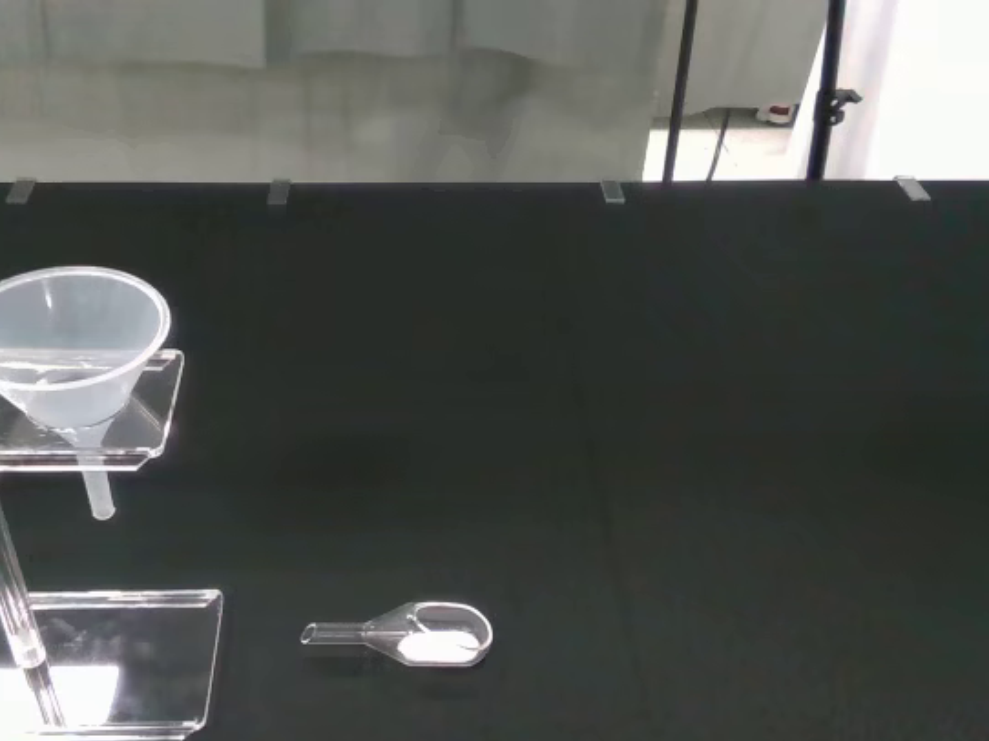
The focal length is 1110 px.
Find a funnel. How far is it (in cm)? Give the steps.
Location: (61, 345)
Endpoints: (15, 404), (118, 272)
Apparent size = sqrt((118 - 15)^2 + (404 - 272)^2) = 167 px
Actual size ≈ 7.2 cm
Distance from the camera = focal length * actual size / apparent size = 1110 * 7.2 / 167 = 47.9 cm
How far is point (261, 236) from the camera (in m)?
0.968
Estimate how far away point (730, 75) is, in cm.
239.0
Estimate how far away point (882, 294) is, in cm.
91.2
